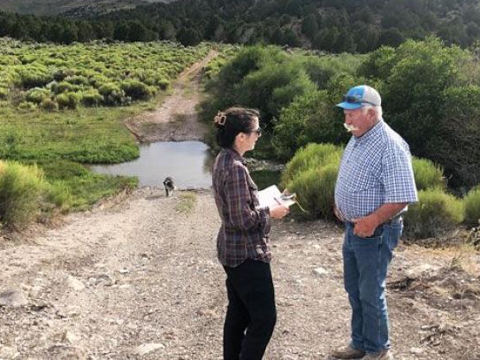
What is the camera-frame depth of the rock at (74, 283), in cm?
650.0
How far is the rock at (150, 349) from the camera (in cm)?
477.7
